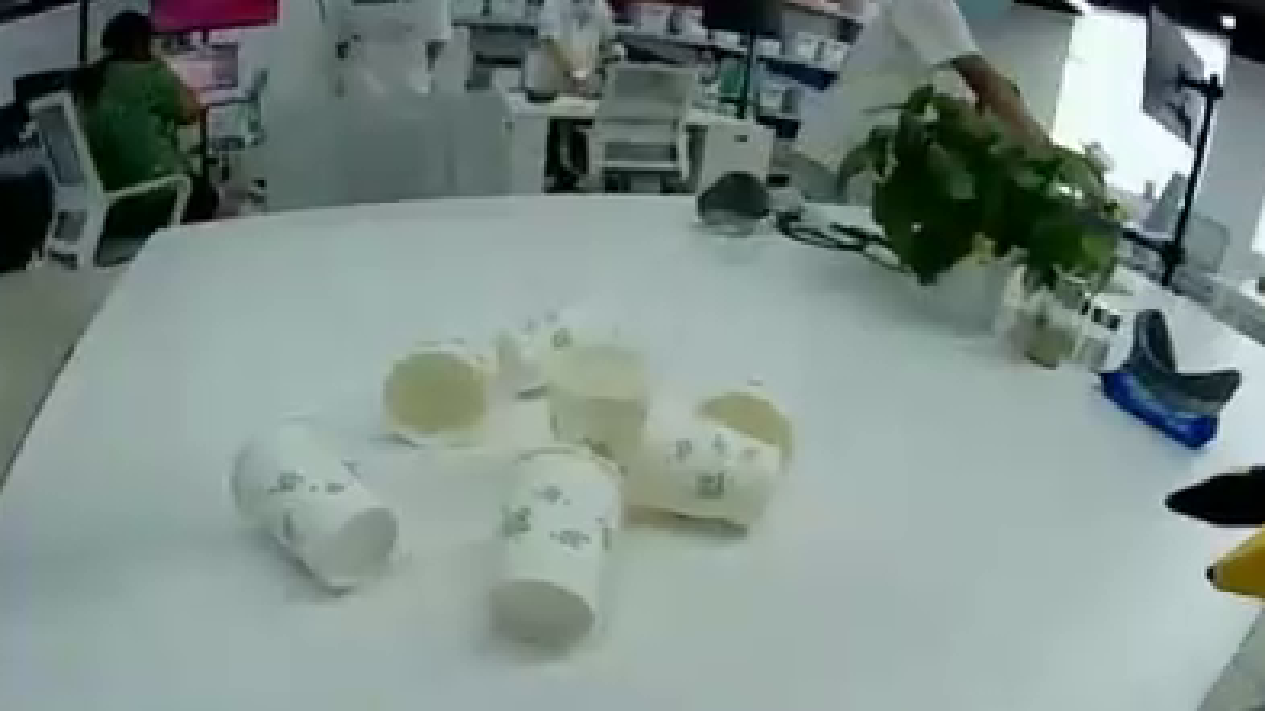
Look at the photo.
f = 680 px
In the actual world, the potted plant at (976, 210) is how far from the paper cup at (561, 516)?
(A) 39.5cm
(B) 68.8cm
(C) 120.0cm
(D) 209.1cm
B
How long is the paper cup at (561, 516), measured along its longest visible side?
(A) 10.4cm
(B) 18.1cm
A
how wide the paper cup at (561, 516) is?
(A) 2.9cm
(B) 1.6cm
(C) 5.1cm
C
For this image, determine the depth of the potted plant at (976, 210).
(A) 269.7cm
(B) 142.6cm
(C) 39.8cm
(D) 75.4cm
D
